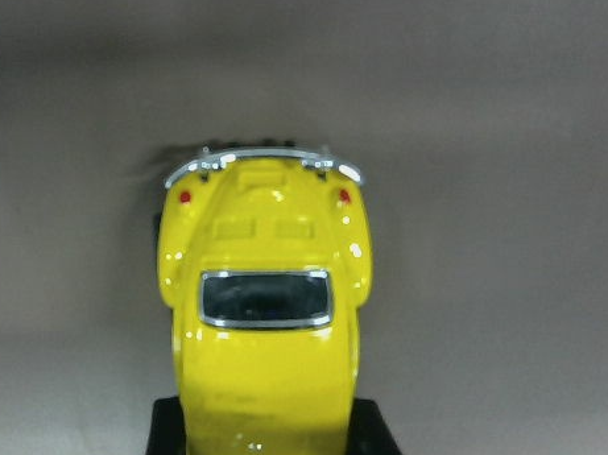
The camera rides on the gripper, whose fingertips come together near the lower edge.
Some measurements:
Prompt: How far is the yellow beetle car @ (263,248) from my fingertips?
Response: 6.5 centimeters, roughly.

